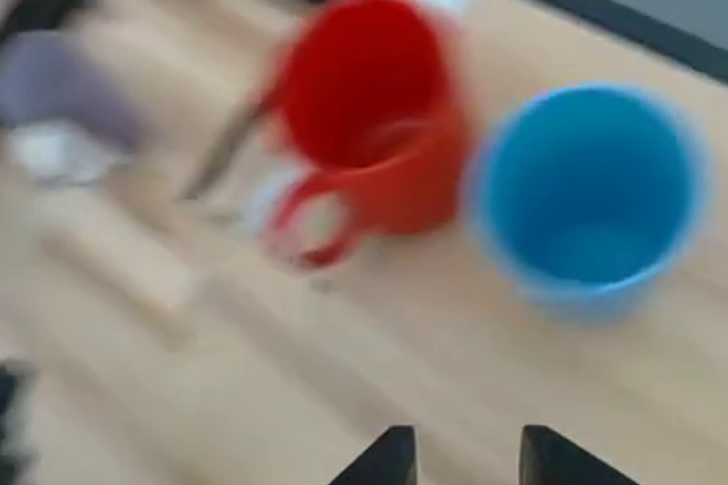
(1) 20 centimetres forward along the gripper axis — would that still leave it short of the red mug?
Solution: yes
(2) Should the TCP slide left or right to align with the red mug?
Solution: left
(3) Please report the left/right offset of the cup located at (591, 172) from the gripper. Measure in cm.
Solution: 6.6 centimetres to the right
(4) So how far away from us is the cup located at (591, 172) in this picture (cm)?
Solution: 28.6 centimetres
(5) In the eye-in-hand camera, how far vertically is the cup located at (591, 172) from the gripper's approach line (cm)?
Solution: 2.4 centimetres up
